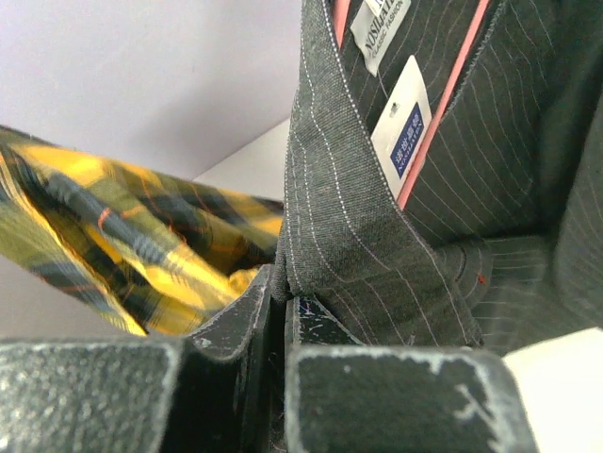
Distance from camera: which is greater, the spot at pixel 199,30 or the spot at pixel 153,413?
spot at pixel 199,30
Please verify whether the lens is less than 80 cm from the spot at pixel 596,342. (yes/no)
Yes.
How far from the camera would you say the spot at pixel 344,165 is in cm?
11.7
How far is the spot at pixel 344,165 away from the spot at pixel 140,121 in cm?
65.1
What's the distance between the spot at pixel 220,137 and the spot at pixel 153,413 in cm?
77.3
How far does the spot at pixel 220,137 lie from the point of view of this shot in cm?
76.2
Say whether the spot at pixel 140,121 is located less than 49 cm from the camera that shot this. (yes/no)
No.
